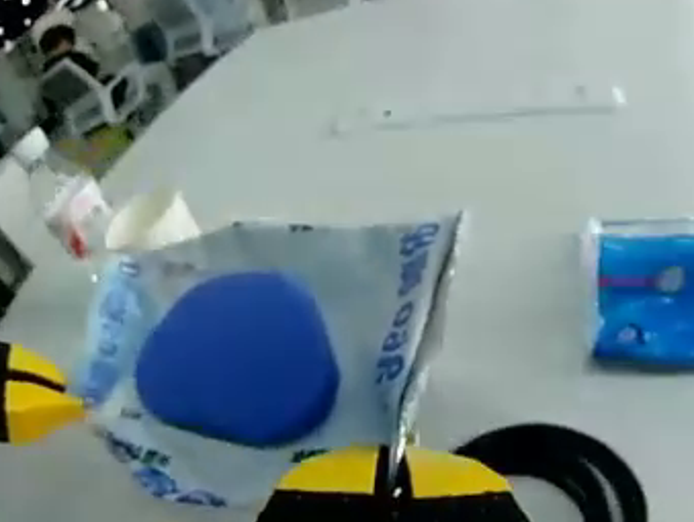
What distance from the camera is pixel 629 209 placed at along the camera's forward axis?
0.793 feet

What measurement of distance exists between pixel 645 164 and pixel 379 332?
260 millimetres

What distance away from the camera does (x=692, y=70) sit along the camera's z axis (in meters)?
0.319

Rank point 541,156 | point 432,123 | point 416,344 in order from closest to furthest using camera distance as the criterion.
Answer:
point 416,344 → point 541,156 → point 432,123

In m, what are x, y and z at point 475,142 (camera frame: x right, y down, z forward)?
(0.107, -0.101, 0.346)

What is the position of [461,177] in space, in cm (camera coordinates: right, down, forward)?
(8.7, -6.5, 32.0)

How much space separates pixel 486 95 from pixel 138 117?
8.894ft

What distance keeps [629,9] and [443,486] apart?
69.3cm

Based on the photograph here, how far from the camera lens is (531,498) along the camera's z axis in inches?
6.24

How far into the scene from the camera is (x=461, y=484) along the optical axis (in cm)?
8.5

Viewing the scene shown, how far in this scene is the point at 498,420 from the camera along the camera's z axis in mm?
190

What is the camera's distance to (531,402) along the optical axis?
0.190 meters

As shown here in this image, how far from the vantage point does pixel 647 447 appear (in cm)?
14.9

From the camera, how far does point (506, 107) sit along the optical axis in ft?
1.208

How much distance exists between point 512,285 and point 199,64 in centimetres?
284.4

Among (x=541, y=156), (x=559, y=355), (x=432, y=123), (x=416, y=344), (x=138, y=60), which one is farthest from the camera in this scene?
(x=138, y=60)

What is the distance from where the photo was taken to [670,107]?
29.4 centimetres

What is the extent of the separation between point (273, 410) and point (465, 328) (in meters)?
0.128

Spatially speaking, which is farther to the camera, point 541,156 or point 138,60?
point 138,60

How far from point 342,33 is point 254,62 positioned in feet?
0.596

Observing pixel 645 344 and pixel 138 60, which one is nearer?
pixel 645 344

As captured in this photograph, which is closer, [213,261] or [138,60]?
[213,261]

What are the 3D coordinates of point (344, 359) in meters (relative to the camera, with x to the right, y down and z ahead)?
(-0.001, 0.033, 0.145)
